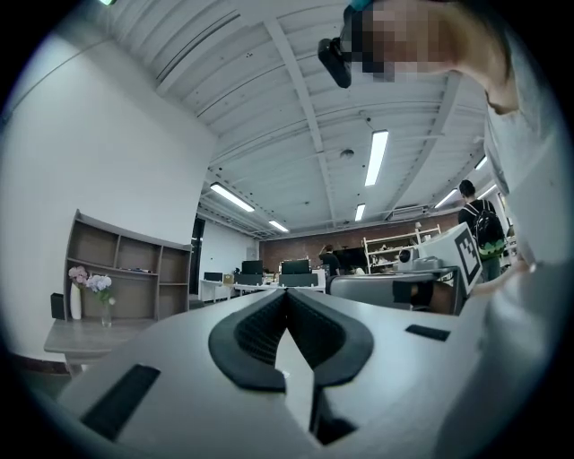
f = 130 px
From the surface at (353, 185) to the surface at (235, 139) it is 2.66 metres.
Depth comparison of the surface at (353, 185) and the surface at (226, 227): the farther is the surface at (226, 227).
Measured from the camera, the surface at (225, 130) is 1.55 metres away.
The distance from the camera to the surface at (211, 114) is 1.28 metres.
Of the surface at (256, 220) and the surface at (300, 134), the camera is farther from the surface at (256, 220).
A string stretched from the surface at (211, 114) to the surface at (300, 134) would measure 1.23 metres.
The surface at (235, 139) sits 1.72 metres from the camera.
